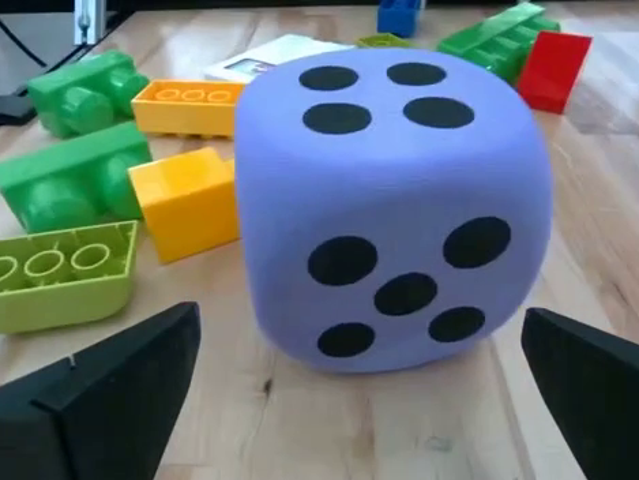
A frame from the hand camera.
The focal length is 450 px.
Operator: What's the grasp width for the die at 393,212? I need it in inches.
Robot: 2.9in.
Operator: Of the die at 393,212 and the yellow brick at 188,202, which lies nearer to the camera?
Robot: The die.
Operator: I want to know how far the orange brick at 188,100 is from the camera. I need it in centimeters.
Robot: 25.6cm.
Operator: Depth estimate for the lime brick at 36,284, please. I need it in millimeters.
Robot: 155mm.
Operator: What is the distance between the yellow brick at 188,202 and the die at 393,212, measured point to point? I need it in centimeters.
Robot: 10.3cm.
